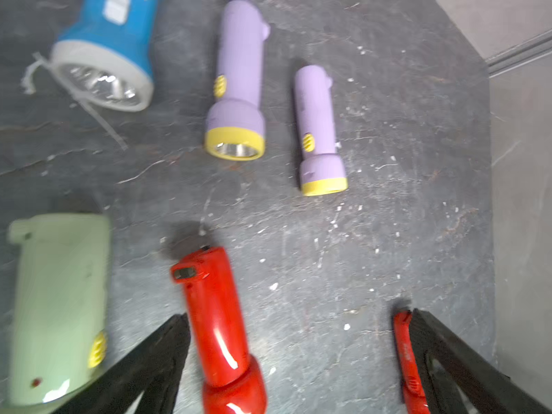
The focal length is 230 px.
* **L/R of the red flashlight located at (233, 388) w.r.t. gripper:** Left
* **viewer distance to the red flashlight located at (233, 388):** 16.2 centimetres
* **gripper-frame up/down to the red flashlight located at (233, 388):** Down: 9.6 centimetres
